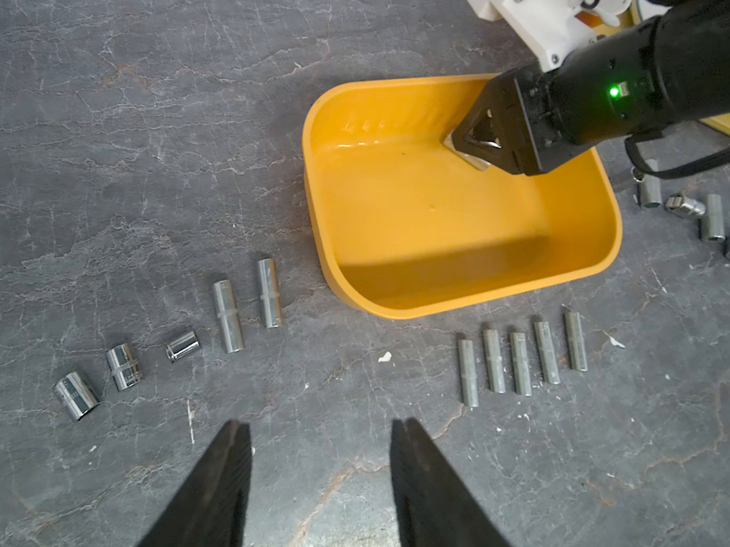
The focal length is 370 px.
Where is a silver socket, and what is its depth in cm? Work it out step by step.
Position in the image: (74, 392)
Edge pixels: (64, 376), (87, 411)
Size in pixels = sqrt((87 - 64)^2 + (411 - 376)^2) = 42 px
Real size ≈ 2.5 cm
Depth = focal length * real size / size in pixels = 370 * 2.5 / 42 = 22.0 cm
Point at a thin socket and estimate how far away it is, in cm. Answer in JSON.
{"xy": [221, 288], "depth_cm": 26.8}
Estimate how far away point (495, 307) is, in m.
0.323
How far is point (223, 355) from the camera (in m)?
0.267
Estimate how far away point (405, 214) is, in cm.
32.6
